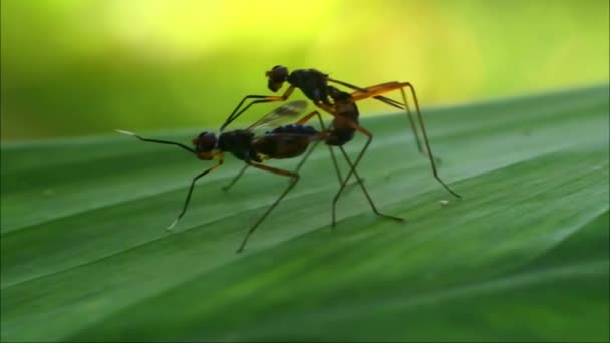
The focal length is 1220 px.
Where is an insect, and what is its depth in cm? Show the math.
Pixel: (259, 151)
Endpoints: (118, 131), (345, 155)
Apparent size = √((345 − 118)² + (155 − 131)²) = 228 px
Physical size ≈ 1.1 cm
Depth = focal length × physical size / apparent size = 1220 × 1.1 / 228 = 5.9 cm
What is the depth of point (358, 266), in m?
0.048
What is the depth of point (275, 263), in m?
0.049
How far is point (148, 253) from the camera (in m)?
0.054
